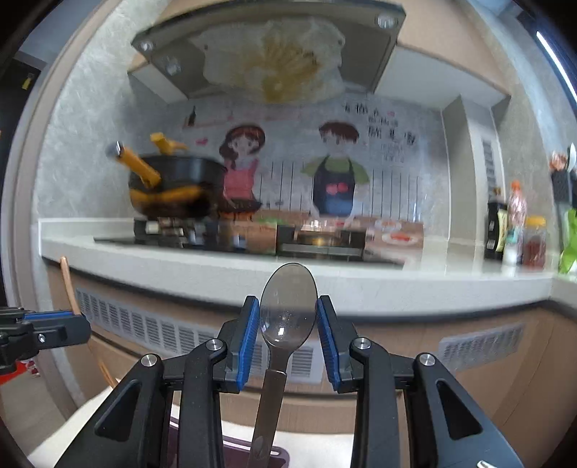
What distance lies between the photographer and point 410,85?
0.637 metres

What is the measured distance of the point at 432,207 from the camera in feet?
2.595

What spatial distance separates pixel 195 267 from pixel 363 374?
10.30 inches

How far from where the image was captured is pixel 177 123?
2.882 ft

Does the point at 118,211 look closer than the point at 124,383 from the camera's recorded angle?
No

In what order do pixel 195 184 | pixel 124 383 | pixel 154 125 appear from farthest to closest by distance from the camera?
pixel 154 125
pixel 195 184
pixel 124 383

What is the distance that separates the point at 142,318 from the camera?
1.062 feet

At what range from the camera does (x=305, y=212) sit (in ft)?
2.792

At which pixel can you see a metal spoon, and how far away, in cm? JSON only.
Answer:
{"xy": [287, 317], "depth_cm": 12.7}

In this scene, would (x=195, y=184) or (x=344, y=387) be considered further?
(x=195, y=184)

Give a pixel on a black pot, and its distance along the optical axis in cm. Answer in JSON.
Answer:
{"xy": [177, 187], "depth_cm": 49.0}

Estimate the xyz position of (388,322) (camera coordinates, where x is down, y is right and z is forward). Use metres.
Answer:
(0.113, 0.147, 0.284)

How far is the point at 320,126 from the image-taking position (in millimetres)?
817

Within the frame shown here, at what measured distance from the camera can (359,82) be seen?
2.319ft

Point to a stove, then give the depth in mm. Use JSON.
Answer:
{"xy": [173, 230], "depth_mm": 571}

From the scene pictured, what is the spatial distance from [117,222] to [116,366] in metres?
0.581

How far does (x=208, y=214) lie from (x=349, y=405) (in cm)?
60.3

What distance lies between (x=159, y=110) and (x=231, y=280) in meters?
1.076

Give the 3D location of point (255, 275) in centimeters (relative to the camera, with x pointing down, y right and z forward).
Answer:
(3.9, -3.9, 27.1)

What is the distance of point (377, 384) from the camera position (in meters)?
0.058
